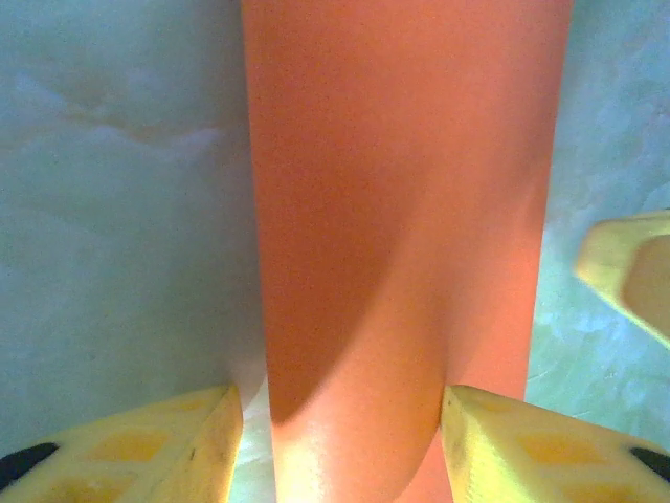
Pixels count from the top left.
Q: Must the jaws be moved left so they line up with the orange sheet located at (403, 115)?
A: Nope.
